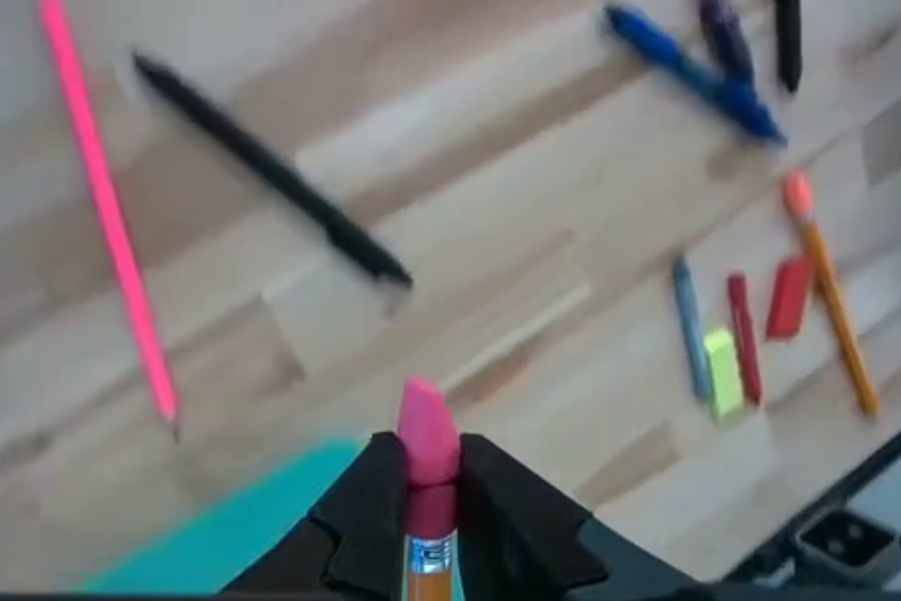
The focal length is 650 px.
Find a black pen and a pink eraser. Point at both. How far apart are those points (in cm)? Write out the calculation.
Black pen: at (357, 243), depth ≈ 28.8 cm
Pink eraser: at (426, 426), depth ≈ 10.3 cm
Gap in the image plane ≈ 6.4 cm
Depth gap = 28.8 - 10.3 = 18.5 cm
Straight-line distance = sqrt(gap in the image plane^2 + depth gap^2) = sqrt(6.4^2 + 18.5^2) = 19.6 cm
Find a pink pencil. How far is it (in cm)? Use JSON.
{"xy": [136, 297], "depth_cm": 26.3}
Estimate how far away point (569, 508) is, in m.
0.078
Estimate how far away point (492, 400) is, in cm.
33.6
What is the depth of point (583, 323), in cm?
34.5
